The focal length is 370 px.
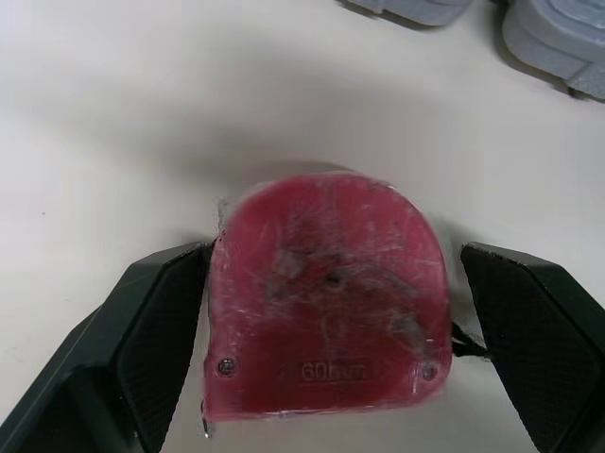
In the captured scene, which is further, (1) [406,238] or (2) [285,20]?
(2) [285,20]

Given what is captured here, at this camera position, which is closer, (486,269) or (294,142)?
(486,269)

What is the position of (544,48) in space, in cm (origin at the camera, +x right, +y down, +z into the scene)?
(7.2, -5.3, 11.1)

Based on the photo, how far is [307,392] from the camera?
7.8 centimetres

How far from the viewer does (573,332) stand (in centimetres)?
6.1

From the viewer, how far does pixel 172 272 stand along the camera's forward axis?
0.250ft

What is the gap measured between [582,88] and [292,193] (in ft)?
0.337

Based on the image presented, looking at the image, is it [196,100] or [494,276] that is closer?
[494,276]

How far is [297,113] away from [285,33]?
1.18 inches

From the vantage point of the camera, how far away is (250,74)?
117 mm

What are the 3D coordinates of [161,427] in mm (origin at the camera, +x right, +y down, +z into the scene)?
(-27, 38, 69)

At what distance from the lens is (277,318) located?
0.081 metres

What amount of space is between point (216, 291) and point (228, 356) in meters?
0.014

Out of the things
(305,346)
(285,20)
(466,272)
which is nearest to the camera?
(305,346)

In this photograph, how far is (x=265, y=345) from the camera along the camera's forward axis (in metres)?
0.080

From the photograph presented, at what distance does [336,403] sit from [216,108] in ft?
0.289

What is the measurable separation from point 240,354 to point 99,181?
0.065 metres

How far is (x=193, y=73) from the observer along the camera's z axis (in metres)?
0.116

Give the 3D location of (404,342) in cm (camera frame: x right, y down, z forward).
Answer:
(2.2, 2.6, 8.2)

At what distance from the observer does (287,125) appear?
0.113 metres

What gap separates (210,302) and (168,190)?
38 mm

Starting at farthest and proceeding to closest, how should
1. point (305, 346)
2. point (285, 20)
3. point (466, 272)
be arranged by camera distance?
point (285, 20), point (466, 272), point (305, 346)

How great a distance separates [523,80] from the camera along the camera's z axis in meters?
0.124
